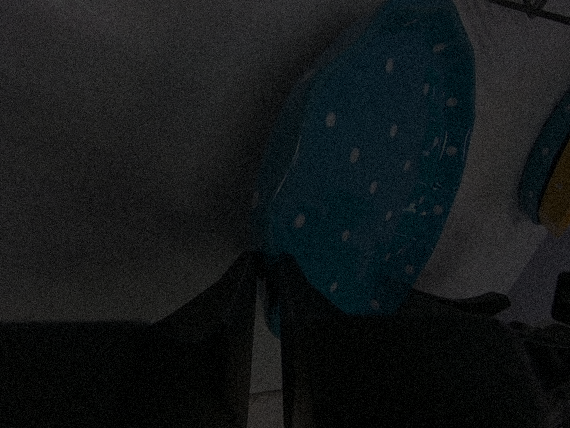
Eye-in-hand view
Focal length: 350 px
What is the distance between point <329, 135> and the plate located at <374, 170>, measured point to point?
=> 5.0 cm
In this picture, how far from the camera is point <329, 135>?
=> 15.5 cm
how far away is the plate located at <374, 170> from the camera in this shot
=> 19.3 cm
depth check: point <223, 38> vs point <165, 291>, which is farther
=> Point <165, 291>
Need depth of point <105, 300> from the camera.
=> 15.7 cm
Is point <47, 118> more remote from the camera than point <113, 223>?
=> No
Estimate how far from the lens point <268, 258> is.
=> 13.1 cm
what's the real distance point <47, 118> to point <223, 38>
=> 7.1 cm
